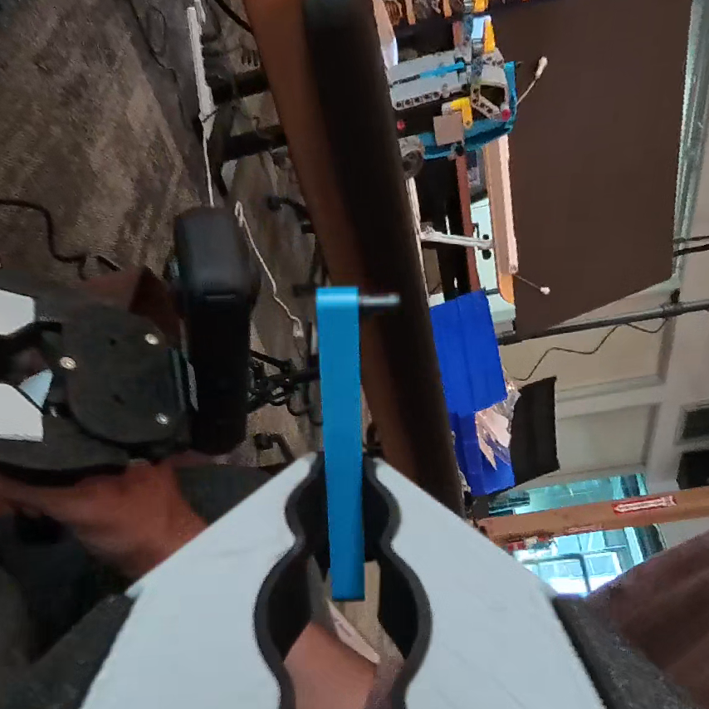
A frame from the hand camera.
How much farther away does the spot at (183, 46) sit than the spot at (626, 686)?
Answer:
roughly 2354 mm
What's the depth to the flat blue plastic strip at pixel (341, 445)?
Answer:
roughly 138 mm
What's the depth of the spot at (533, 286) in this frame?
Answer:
roughly 1089 mm
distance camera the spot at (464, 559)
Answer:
roughly 96 mm
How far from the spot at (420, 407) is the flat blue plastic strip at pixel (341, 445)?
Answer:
roughly 353 mm
